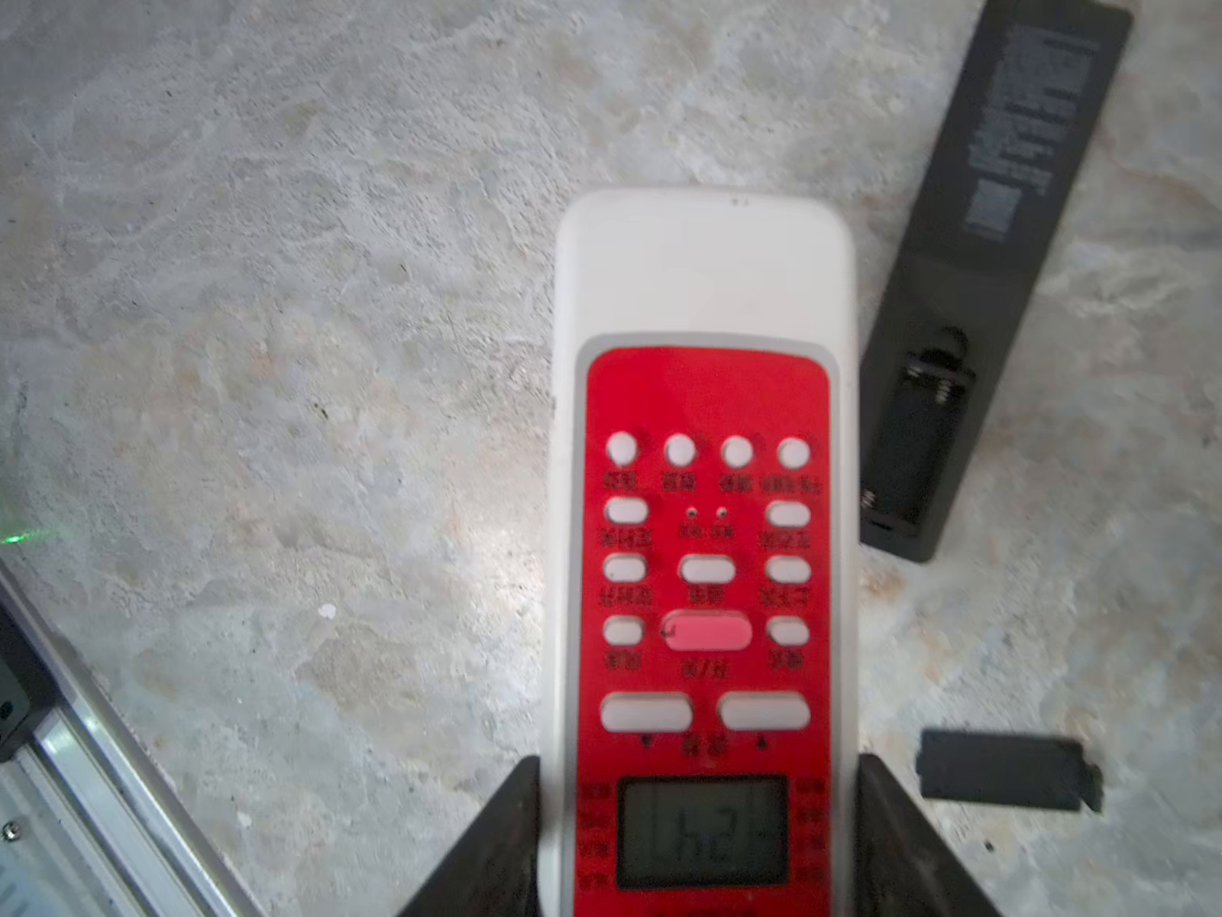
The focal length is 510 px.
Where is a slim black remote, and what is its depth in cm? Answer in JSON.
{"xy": [996, 262], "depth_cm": 16.9}
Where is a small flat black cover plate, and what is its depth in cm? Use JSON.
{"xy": [1003, 770], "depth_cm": 18.6}
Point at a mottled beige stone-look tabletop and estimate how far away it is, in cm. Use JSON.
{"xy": [297, 318], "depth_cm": 22.9}
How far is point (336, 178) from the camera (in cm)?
22.1
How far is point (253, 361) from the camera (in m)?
0.23
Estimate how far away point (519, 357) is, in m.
0.21
